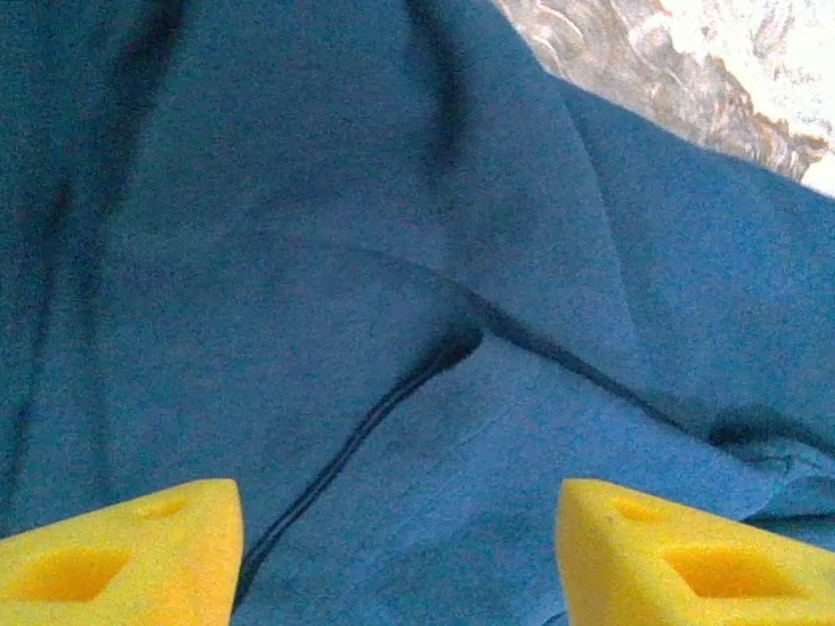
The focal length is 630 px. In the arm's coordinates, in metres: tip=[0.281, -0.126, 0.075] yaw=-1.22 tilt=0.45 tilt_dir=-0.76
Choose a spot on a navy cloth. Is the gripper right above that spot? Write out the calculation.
Navy cloth: at (245, 205)
Going straight down, the gripper lands at: (303, 381)
Offset right in the picture ≈ -0.011 m
Offset up in the picture ≈ 0.041 m
Picture right, in the arm's axes = (cos(yaw), sin(yaw)) = (cos(-1.22), sin(-1.22)) = (0.344, -0.939)
Picture up, in the arm's axes = (-sin(yaw), cos(yaw)) = (0.939, 0.344)
Move = offset right × picture right + offset up × picture up = -0.011 × (0.344, -0.939) + 0.041 × (0.939, 0.344) = (0.035, 0.024) m
New position = tip + move = (0.281, -0.126) + (0.035, 0.024) = (0.316, -0.102) m
Distance to move = √(0.035² + 0.024²) = 0.042 m
Lined up (within 0.02 m)? 0.042 ≥ 0.02, so no
